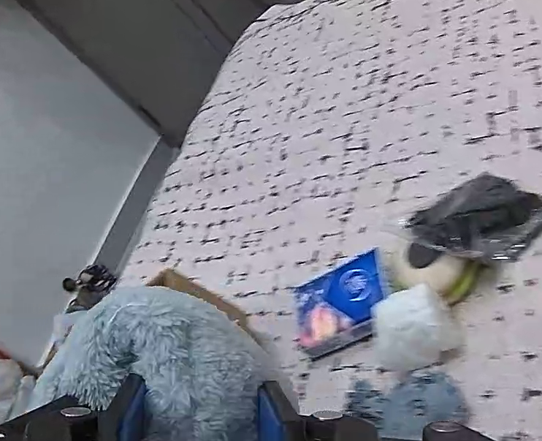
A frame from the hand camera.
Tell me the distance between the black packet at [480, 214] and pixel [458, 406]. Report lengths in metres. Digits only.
0.11
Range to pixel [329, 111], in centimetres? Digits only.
55
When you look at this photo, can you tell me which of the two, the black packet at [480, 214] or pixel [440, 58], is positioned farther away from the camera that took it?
pixel [440, 58]
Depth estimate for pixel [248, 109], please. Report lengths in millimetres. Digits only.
651
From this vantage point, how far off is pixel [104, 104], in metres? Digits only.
1.73
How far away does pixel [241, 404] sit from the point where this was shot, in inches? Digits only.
5
